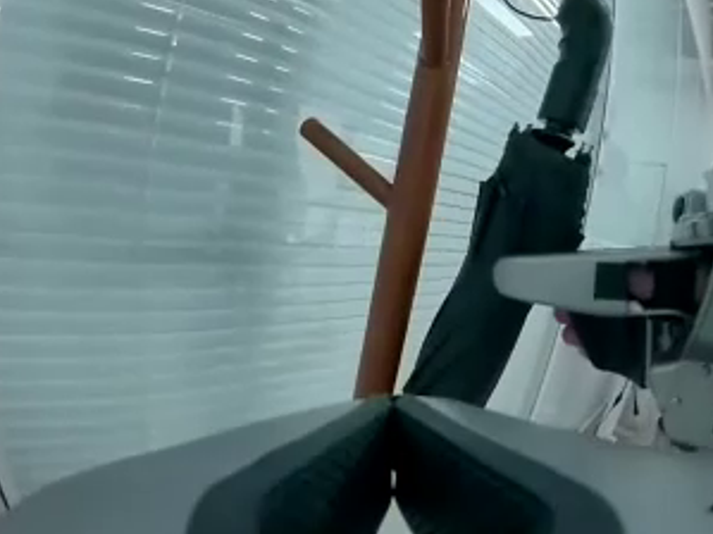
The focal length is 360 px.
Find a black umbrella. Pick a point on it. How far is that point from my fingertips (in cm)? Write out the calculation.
Where the fingertips would meet: pixel (409, 382), depth ≈ 11.0 cm
Black umbrella: pixel (530, 210), depth ≈ 21.2 cm
Forward = object depth - fingertip depth = 21.2 - 11.0 = 10.2 cm
Right of the fingertips ≈ 8.2 cm
Down from the fingertips ≈ -5.7 cm
Total distance = √(forward² + right² + down²) = √(10.2² + 8.2² + (-5.7)²) = 14.3 cm
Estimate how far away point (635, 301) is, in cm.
16.0
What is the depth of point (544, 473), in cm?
6.1
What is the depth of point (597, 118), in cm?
77.2
